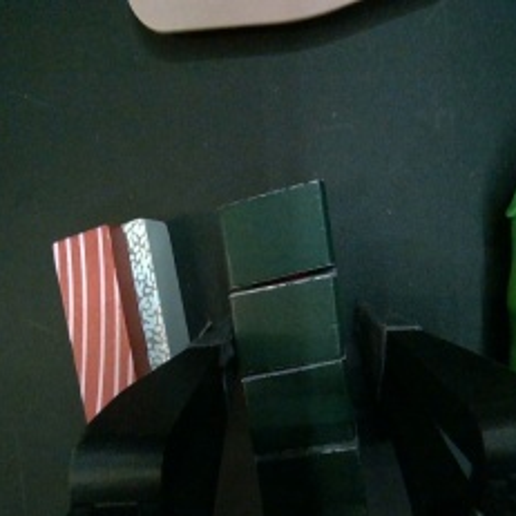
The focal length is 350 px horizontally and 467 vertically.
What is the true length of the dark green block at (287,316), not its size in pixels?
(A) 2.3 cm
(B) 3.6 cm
B

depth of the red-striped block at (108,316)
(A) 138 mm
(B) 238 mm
A

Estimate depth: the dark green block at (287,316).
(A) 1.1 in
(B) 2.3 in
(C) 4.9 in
C

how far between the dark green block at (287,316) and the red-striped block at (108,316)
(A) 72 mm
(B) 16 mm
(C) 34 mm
A

